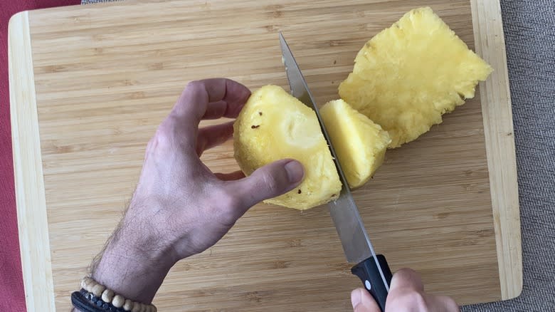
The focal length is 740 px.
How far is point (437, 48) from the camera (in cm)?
63.2
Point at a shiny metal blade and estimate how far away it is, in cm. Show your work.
Position in the image: (346, 199)
Edge pixels: (279, 33), (386, 289)
Span in pixels = sqrt((386 - 279)**2 + (289 - 33)**2) = 277 px
Physical span ~ 23.0 cm
Depth = focal length * physical span / span in pixels = 740 * 23.0 / 277 = 61.4 cm
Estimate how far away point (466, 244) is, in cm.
67.2
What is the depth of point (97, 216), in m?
0.662
